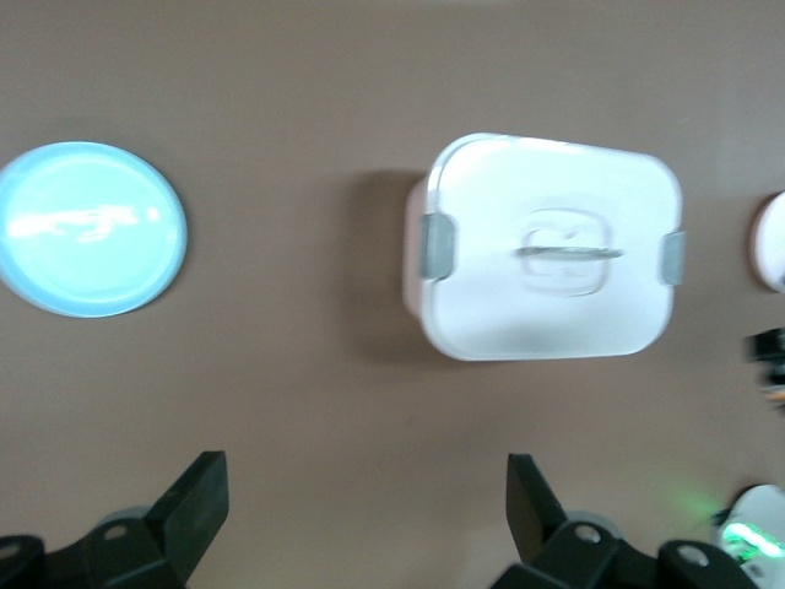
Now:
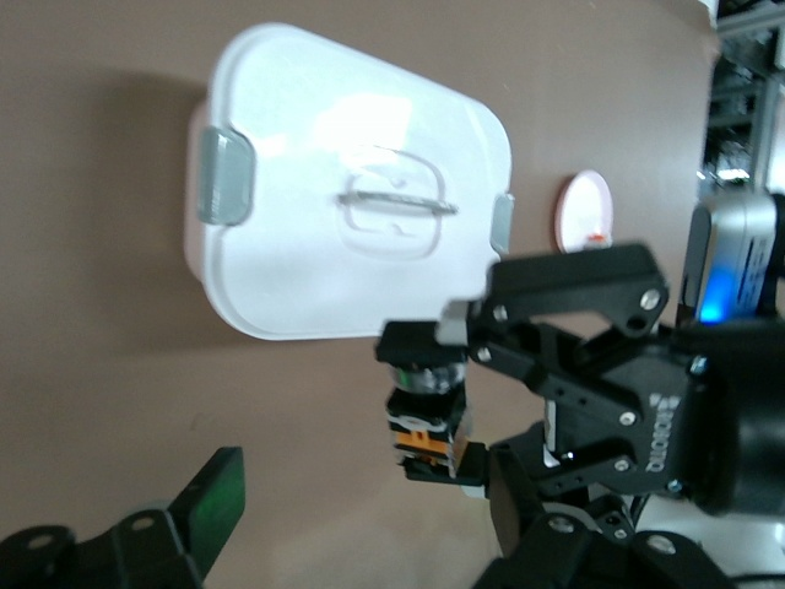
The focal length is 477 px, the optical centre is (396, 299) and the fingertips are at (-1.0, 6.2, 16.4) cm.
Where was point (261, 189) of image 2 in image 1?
[462, 252]
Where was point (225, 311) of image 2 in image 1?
[437, 340]
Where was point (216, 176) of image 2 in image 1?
[430, 246]
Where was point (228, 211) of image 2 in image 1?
[439, 269]
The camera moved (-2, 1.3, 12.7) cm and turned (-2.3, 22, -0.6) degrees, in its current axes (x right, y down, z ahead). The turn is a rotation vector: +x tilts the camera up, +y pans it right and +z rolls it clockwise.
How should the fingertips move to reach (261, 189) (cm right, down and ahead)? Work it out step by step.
Same point in image 1: (462, 252)
Lens distortion: small
Without the rotation = (462, 252) rotated by (2.3, -22, 0.6) degrees = (276, 231)
Shift in y = 231 − 189 = 42 px
Pixels from centre = 231 − 299 = -68 px
Depth = (focal length × move down − pixels from centre × move ahead) / shift = (477 × 1.3 − (-68) × 12.7) / 42 = (620.1 − (-863.6)) / 42 = 1483.7 / 42 = 35.3 cm
Right of the camera = (x − centre x) × depth / focal length = (261 − 396) × 35.3 / 477 = -10.0 cm
Down from the camera = (y − centre y) × depth / focal length = (189 − 299) × 35.3 / 477 = -8.1 cm
From the fingertips = (right, down, depth) − fingertips = (-10.0, -8.1, 35.3) − (-1.0, 6.2, 16.4) = (-9.0, -14.3, 18.9) cm
Between the fingers? no
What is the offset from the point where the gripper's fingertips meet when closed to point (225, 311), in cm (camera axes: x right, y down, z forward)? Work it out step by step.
Same point in image 1: (437, 340)
Lens distortion: small, but the point shifts too little to triangulate reliably
Depth ≈ 34.9 cm
Right of the camera = (x − centre x) × depth / focal length = (225 − 396) × 34.9 / 477 = -12.5 cm
Down from the camera = (y − centre y) × depth / focal length = (311 − 299) × 34.9 / 477 = 0.9 cm
From the fingertips = (right, down, depth) − fingertips = (-12.5, 0.9, 34.9) − (-1.0, 6.2, 16.4) = (-11.5, -5.3, 18.5) cm
Between the fingers? no
